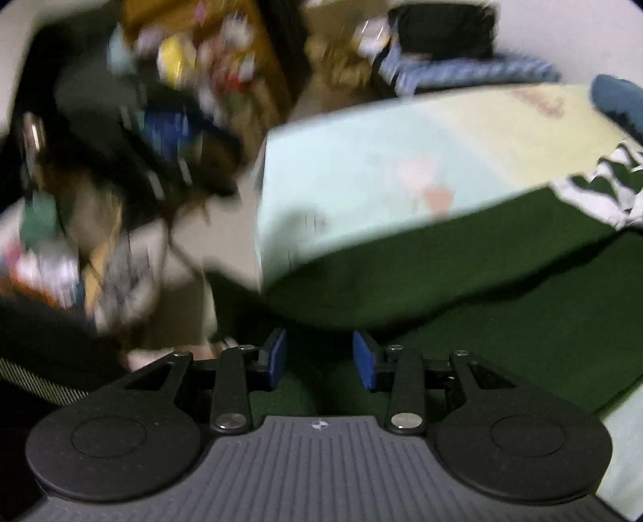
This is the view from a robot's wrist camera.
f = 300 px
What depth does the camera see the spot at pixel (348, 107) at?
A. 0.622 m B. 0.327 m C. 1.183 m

C

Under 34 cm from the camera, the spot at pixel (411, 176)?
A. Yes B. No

A

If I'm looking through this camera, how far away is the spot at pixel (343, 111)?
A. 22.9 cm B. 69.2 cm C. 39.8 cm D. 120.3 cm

D

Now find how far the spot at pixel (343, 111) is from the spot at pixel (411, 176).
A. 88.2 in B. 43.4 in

B

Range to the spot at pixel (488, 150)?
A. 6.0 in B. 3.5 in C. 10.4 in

C

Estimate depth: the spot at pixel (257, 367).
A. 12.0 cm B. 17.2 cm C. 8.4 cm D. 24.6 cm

C

